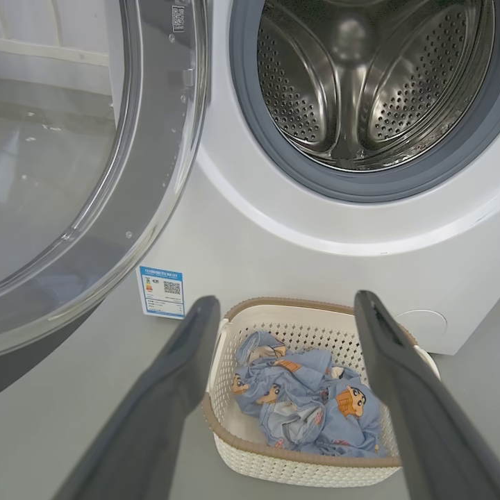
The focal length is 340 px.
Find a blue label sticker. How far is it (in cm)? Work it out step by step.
Location: (163, 291)
Edges: (142, 293), (183, 290)
Size in pixels = sqrt((183 - 142)**2 + (293 - 290)**2) = 41 px
Actual size ~ 6.8 cm
Depth = focal length * actual size / size in pixels = 340 * 6.8 / 41 = 56.4 cm
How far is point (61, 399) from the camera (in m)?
0.46
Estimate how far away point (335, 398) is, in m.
0.44
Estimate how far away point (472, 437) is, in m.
0.06
